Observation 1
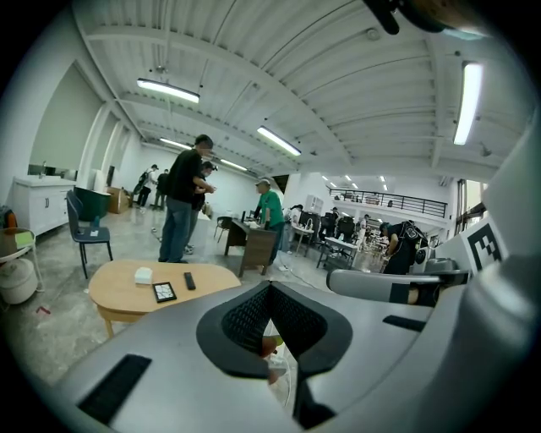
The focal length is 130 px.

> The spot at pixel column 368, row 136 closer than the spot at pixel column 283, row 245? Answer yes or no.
yes
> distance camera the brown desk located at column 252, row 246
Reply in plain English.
From where the picture was taken, the brown desk located at column 252, row 246 is about 1.73 meters away.
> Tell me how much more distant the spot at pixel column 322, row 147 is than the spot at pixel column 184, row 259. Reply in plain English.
Compared with the spot at pixel column 184, row 259, the spot at pixel column 322, row 147 is farther from the lens by 1.09 meters.
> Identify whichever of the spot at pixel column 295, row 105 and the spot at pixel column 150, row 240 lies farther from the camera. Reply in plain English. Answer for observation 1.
Of the spot at pixel column 295, row 105 and the spot at pixel column 150, row 240, the one sitting further away is the spot at pixel column 150, row 240.
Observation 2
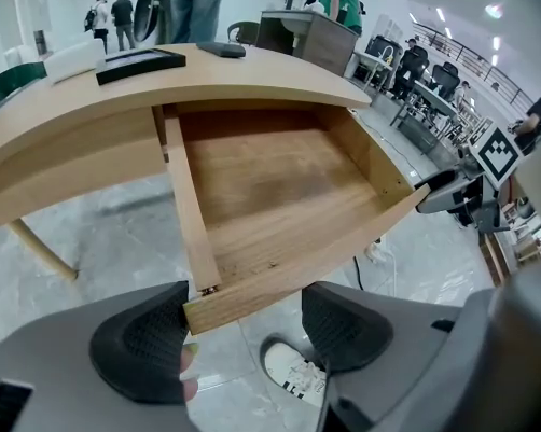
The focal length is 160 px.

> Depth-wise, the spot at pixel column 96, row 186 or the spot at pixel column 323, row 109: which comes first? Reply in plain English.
From the camera's viewpoint, the closer of the spot at pixel column 96, row 186 and the spot at pixel column 323, row 109 is the spot at pixel column 96, row 186.
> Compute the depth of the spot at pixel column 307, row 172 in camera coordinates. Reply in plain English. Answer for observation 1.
The camera sees the spot at pixel column 307, row 172 at a depth of 3.92 meters.
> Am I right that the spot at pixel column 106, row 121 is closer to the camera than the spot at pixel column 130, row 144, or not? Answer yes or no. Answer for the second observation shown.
yes
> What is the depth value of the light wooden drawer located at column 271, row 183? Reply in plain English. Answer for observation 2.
The estimated depth of the light wooden drawer located at column 271, row 183 from the camera is 0.16 meters.
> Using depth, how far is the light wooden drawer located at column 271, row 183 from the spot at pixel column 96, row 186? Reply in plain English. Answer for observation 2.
Measured point to point, the light wooden drawer located at column 271, row 183 and the spot at pixel column 96, row 186 are 0.24 meters apart.
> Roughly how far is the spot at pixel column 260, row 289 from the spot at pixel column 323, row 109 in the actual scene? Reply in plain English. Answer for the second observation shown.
Measured point to point, the spot at pixel column 260, row 289 and the spot at pixel column 323, row 109 are 0.39 meters apart.
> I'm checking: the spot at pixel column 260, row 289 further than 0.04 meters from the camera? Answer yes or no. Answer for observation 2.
yes
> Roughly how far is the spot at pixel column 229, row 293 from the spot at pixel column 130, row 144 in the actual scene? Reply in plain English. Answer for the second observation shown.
Going straight from the spot at pixel column 229, row 293 to the spot at pixel column 130, row 144 covers 0.20 meters.
